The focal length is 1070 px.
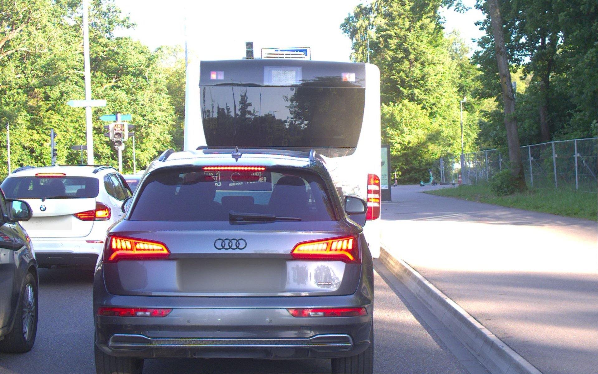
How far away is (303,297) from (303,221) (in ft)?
1.51

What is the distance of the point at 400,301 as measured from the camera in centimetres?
1221

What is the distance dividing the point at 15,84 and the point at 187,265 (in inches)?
2539

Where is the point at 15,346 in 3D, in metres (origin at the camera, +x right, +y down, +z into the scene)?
(-2.21, 1.28, 8.40)

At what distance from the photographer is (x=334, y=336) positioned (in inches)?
256

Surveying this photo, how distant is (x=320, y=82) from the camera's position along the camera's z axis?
43.5 ft

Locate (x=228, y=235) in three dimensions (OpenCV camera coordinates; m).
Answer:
(-0.42, 0.32, 6.61)

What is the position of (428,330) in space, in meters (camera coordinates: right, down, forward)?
(1.24, 1.38, 10.09)

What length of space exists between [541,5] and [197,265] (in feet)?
132

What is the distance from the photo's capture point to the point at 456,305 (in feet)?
34.6

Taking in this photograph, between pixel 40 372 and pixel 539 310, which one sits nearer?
pixel 40 372

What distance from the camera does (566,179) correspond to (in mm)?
40585

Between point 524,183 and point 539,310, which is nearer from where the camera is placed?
point 539,310

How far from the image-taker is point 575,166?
138 ft

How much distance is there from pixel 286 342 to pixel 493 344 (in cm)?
268

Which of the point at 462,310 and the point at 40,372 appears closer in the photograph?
the point at 40,372

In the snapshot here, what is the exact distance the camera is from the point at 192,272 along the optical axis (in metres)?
6.33

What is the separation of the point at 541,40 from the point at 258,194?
42866 mm

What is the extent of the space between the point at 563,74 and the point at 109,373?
47849 millimetres

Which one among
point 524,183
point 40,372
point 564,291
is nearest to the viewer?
point 40,372

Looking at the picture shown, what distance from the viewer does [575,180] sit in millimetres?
39103

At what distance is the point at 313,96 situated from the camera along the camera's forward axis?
1328 centimetres

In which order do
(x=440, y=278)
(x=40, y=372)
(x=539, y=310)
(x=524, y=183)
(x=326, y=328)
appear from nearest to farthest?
(x=326, y=328)
(x=40, y=372)
(x=539, y=310)
(x=440, y=278)
(x=524, y=183)
